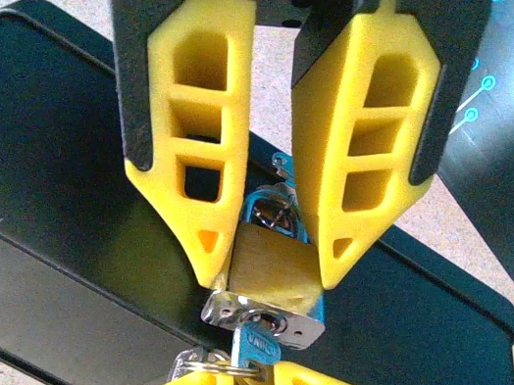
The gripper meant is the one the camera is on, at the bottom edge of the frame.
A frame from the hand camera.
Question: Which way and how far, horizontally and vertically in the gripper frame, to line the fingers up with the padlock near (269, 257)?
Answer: right: 0.4 centimetres, up: 2.3 centimetres

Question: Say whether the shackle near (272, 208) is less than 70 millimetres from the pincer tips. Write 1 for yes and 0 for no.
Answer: 1

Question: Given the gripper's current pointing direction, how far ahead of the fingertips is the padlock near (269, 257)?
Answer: 2.0 centimetres

